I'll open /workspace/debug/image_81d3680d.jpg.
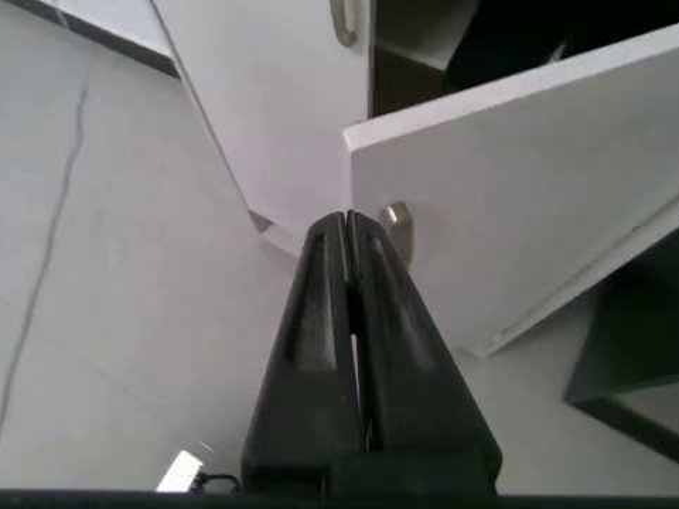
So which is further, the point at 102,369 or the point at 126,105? the point at 126,105
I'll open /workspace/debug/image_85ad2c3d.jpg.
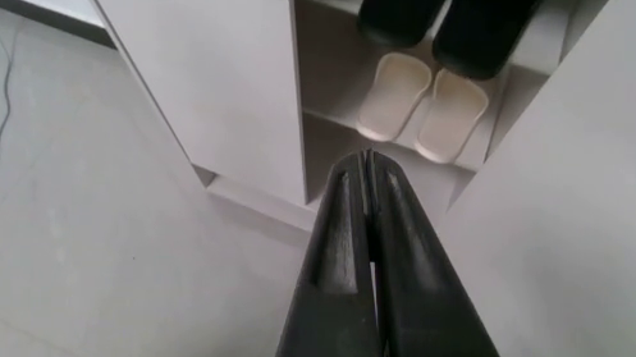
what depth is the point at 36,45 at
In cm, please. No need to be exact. 128 cm
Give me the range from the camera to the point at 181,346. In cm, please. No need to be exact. 93 cm
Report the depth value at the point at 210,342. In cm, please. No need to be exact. 93 cm
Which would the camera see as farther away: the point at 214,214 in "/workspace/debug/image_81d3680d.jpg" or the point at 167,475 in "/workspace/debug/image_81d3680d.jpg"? the point at 214,214 in "/workspace/debug/image_81d3680d.jpg"
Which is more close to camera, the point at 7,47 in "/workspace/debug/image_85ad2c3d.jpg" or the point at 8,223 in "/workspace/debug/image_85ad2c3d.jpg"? the point at 8,223 in "/workspace/debug/image_85ad2c3d.jpg"
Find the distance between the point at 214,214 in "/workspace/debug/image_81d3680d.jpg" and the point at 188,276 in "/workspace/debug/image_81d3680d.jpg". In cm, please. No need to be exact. 18 cm
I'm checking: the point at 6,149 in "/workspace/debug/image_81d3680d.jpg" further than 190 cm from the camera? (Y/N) N
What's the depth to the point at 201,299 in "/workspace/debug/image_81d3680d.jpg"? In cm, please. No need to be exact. 107 cm
